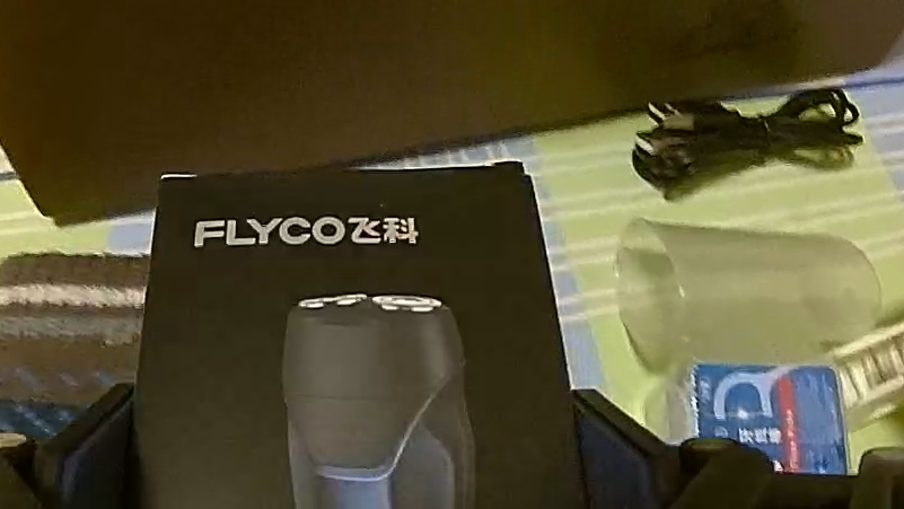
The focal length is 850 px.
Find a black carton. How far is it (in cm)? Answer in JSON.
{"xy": [293, 349], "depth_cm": 12.4}
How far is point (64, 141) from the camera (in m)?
0.229
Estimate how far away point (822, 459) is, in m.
0.177
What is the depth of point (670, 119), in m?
0.265
